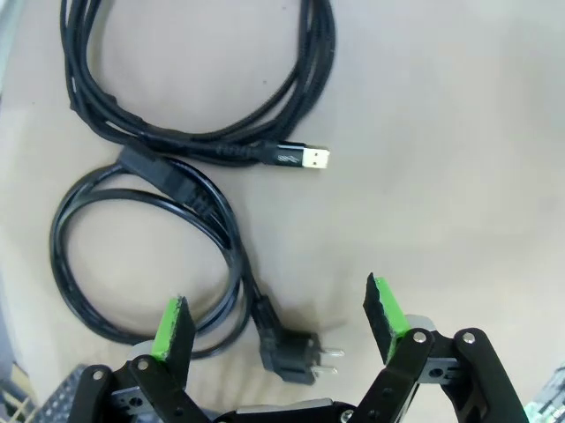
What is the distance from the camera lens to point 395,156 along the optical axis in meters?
0.18

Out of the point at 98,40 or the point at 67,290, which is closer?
the point at 98,40

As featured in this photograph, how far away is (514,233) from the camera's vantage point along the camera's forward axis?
0.627 feet

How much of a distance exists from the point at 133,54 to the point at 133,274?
0.15 m

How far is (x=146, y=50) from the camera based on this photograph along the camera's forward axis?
16.5 centimetres

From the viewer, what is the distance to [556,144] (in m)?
0.17

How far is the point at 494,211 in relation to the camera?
0.19 meters

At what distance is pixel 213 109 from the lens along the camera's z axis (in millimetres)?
175

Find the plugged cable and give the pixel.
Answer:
(288, 354)

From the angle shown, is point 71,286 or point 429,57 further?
point 71,286

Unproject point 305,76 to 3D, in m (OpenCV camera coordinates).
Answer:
(0.012, -0.073, 0.155)

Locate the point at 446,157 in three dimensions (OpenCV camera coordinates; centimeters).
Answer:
(10.0, -3.6, 17.8)

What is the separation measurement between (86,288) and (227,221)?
0.14 metres

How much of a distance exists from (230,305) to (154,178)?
94 millimetres

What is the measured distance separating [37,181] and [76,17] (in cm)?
12.7

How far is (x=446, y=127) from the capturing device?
0.17 meters

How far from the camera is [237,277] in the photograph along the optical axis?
0.617 ft

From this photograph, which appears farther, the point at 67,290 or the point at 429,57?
the point at 67,290
